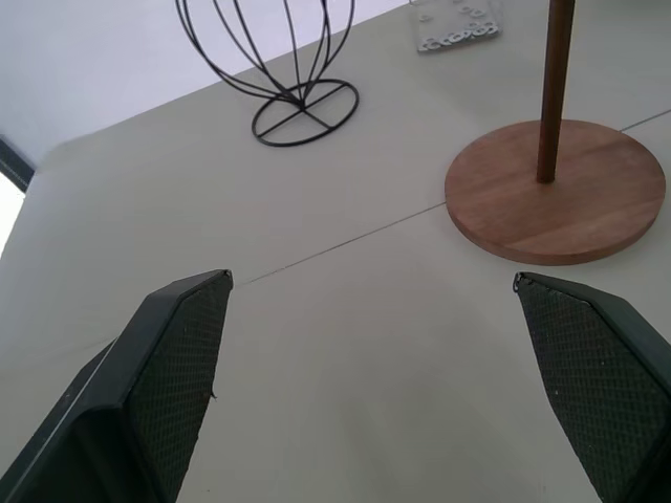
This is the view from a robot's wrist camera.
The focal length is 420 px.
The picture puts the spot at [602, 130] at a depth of 304mm.
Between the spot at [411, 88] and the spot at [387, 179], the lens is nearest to the spot at [387, 179].
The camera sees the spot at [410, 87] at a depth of 437mm.
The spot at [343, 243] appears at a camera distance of 318mm.
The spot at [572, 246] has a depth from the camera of 250mm.
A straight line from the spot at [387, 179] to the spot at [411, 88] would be 144mm long.
